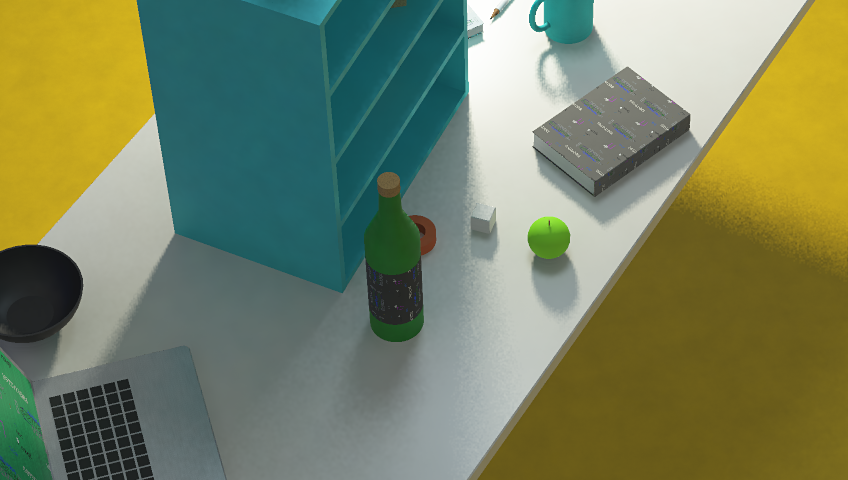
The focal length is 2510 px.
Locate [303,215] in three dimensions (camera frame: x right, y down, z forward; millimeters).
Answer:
(-167, -34, 3468)

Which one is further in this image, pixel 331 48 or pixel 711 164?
pixel 711 164

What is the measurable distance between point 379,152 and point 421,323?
0.249 m

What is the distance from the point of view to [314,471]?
337.2 centimetres

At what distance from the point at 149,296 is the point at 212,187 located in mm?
189

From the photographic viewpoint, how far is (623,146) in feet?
12.083

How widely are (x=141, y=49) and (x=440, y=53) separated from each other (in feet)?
4.351

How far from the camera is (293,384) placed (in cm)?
346.5

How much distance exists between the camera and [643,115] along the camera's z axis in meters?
3.721

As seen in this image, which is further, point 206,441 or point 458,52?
point 458,52

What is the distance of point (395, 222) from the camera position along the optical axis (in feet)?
10.961

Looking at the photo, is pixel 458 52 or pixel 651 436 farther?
pixel 651 436

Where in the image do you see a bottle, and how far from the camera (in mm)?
[393, 266], 3378 mm

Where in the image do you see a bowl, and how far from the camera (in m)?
[37, 292], 3.576 m

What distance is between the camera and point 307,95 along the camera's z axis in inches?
128.54

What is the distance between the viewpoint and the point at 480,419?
3419 millimetres

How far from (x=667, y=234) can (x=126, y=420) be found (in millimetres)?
1411

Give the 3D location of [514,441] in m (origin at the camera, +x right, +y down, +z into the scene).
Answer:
(0.153, 0.341, 4.240)

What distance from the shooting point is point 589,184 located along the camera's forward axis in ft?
12.014
